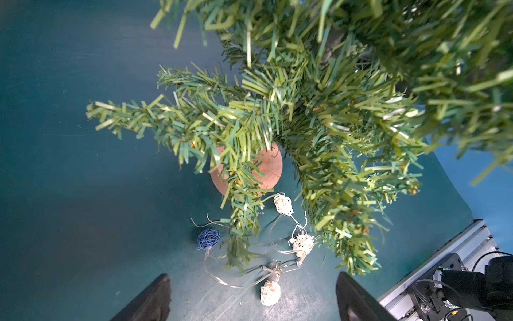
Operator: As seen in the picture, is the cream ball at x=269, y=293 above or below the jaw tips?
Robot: Below
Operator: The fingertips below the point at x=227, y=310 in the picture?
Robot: No
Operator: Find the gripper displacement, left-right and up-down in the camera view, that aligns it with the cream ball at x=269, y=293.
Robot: 2 cm right, 16 cm down
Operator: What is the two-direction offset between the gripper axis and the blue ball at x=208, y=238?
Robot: 6 cm left, 9 cm down
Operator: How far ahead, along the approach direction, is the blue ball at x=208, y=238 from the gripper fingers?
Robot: 11 cm
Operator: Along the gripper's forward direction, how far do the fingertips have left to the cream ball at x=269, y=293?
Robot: 9 cm
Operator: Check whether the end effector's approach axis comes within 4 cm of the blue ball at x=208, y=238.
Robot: No
